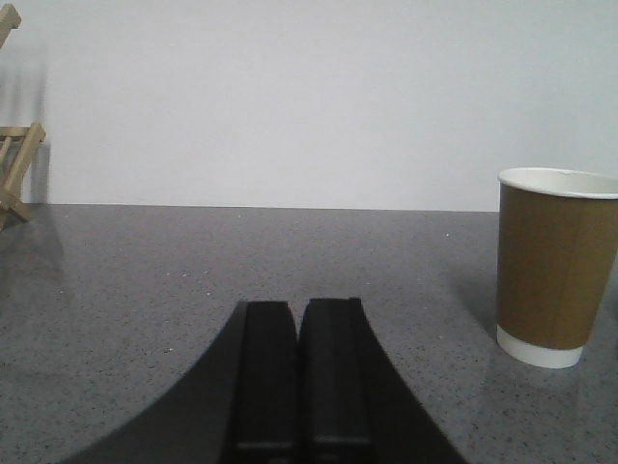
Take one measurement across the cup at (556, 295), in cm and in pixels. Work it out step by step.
Physical size ≈ 14.9 cm
Edges: (556, 367), (558, 169)
Size in the image = √((558 − 556)² + (367 − 169)²) = 198 px
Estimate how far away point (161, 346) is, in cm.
36.2
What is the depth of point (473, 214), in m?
0.72
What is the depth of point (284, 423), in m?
0.08
